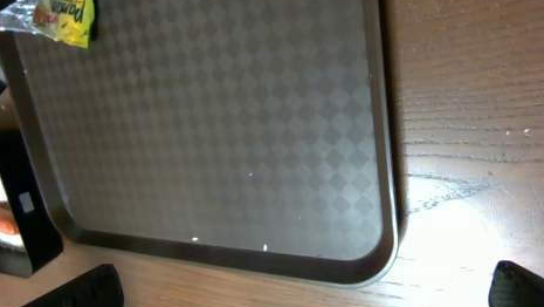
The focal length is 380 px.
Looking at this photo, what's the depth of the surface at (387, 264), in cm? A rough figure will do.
Approximately 26 cm
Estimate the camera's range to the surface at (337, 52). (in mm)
Approximately 252 mm
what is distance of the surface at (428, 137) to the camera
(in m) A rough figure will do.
Approximately 0.24 m
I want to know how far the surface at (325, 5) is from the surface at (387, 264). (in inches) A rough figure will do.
Approximately 7 in
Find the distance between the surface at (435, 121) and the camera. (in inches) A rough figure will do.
Approximately 9 in
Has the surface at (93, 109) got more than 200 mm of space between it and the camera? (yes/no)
Yes
